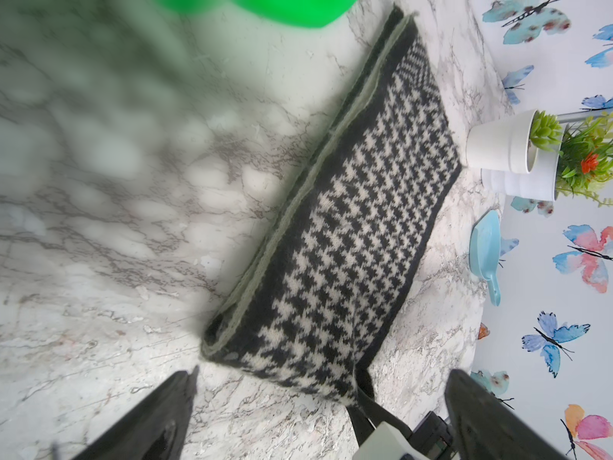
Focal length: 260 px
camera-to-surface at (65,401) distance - 13.8 cm
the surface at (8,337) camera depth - 12.2 cm
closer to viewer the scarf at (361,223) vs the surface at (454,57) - The scarf at (361,223)
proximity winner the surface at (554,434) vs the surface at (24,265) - The surface at (24,265)
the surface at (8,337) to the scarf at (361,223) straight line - 23.7 cm
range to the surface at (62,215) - 12.8 cm
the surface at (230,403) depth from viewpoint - 20.3 cm
